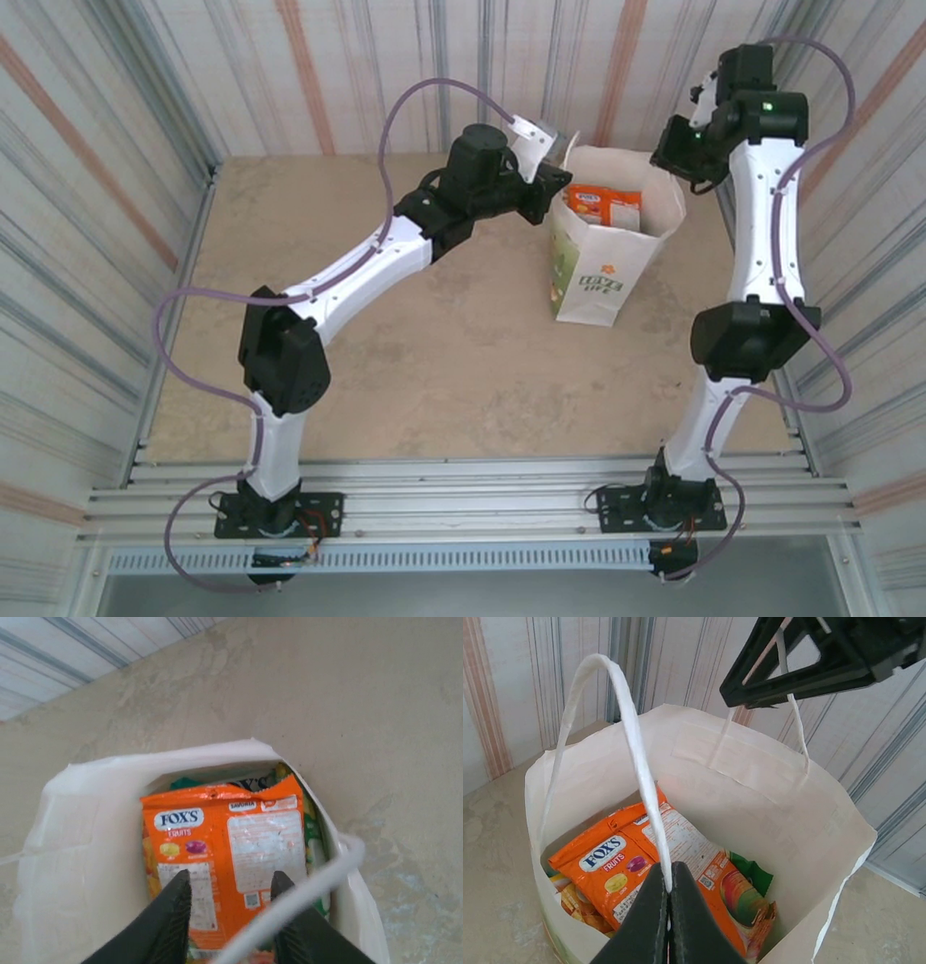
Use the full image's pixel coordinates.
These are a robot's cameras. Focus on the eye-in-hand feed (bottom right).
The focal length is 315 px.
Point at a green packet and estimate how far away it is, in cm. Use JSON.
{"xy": [749, 874], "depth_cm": 29.8}
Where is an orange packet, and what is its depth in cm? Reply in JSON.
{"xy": [628, 867], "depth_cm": 23.9}
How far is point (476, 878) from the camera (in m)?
0.388
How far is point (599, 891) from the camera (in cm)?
22.0
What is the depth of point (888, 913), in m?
0.447
